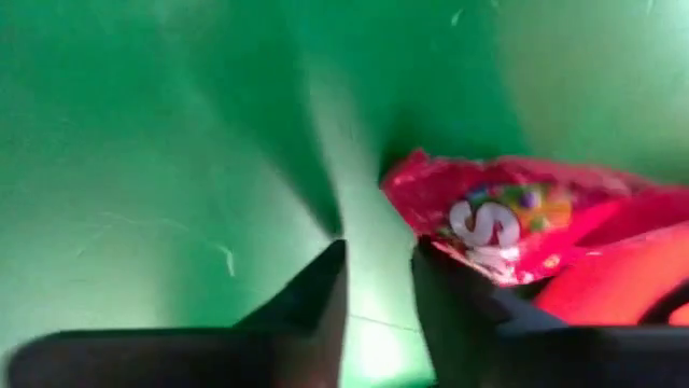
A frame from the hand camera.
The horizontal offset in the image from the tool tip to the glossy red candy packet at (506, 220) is 26 mm to the right.
